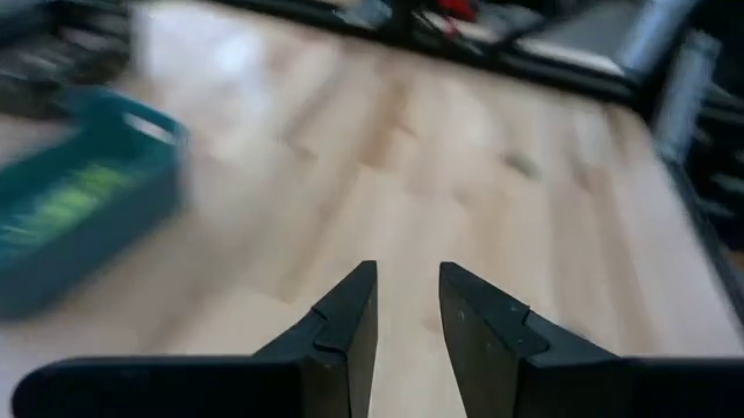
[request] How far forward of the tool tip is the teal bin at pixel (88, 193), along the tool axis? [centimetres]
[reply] 16.3 centimetres
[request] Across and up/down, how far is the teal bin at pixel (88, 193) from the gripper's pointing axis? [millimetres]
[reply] 220 millimetres to the left, then 24 millimetres down
